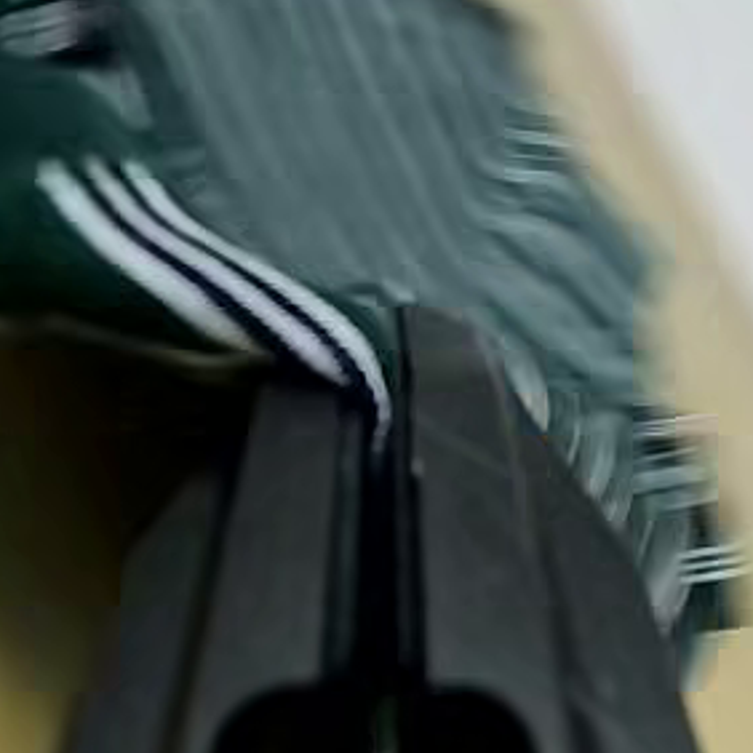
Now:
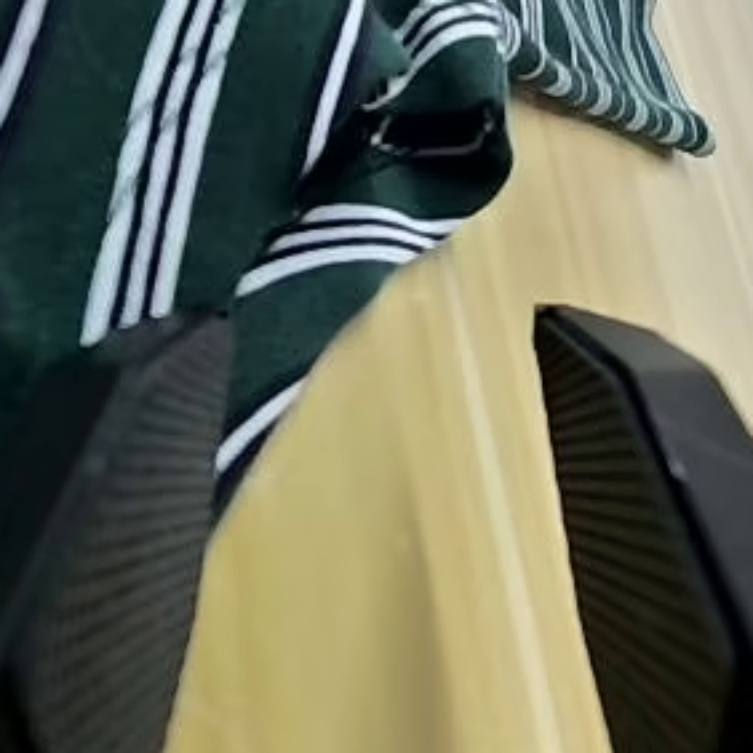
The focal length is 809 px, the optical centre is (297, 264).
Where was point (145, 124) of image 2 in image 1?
moved
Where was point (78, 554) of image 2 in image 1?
on the gripper
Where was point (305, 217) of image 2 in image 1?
moved
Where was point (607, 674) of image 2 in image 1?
on the gripper
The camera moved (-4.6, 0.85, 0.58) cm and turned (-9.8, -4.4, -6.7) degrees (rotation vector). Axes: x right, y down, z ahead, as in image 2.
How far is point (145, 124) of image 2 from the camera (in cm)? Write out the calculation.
In image 1: it moved, so can't triangulate
Depth by eye ≈ 11.0 cm
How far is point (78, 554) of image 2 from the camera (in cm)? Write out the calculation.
In image 1: it moves with the camera, so can't triangulate
Depth by eye ≈ 6.0 cm
